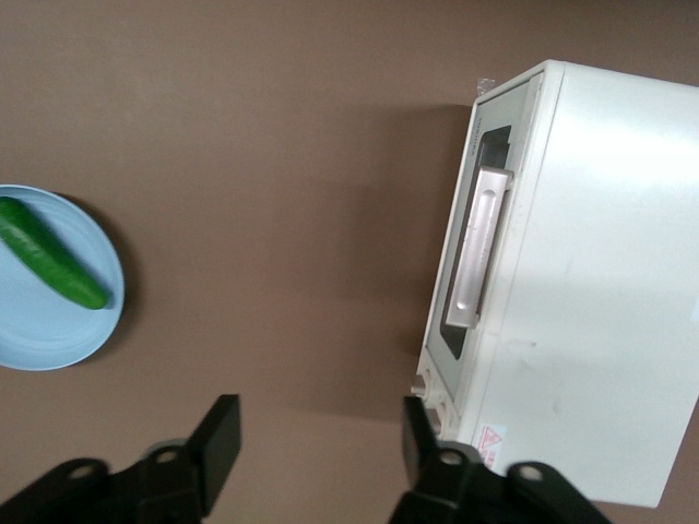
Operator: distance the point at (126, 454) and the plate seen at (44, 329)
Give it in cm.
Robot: 20.4
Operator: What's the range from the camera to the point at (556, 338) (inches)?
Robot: 13.5
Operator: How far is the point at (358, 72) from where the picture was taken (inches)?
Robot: 19.3
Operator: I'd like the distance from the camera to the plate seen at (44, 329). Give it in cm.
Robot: 52.7
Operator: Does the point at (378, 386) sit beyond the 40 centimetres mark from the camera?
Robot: yes
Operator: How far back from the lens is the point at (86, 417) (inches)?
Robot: 22.2
